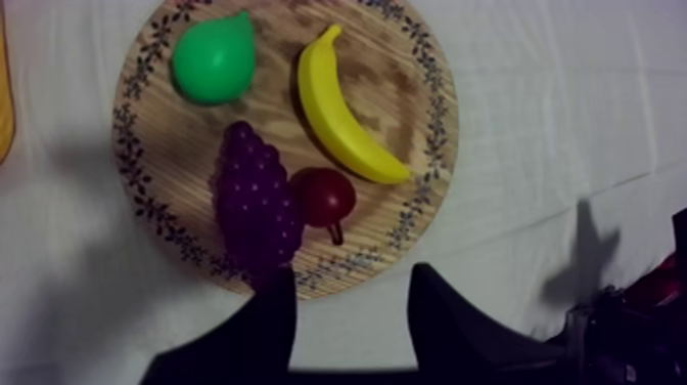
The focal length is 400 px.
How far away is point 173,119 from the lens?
12.52 inches

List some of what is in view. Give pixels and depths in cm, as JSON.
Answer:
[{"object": "pear", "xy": [214, 62], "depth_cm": 27.2}, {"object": "wooden board", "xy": [273, 116], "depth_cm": 34.4}, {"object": "small red fruit", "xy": [323, 197], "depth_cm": 31.6}]

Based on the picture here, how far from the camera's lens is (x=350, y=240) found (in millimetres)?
360

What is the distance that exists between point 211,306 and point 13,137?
0.256m

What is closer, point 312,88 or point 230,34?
point 230,34

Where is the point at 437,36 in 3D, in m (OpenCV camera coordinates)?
(0.099, -0.168, 0.385)

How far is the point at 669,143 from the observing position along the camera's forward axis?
0.525 meters

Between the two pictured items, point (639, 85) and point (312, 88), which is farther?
point (639, 85)

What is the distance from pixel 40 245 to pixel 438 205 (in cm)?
38.9

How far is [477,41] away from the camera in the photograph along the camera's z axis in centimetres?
39.9

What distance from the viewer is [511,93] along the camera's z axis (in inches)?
16.30

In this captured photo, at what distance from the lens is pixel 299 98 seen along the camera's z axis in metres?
0.349

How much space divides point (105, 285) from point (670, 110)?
2.876ft

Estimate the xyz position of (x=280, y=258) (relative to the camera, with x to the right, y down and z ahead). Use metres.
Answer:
(-0.049, 0.049, 0.307)

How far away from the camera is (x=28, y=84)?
0.911 feet

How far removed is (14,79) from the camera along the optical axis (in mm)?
272

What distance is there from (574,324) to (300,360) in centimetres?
35.4

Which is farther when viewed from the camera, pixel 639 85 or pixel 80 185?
pixel 639 85
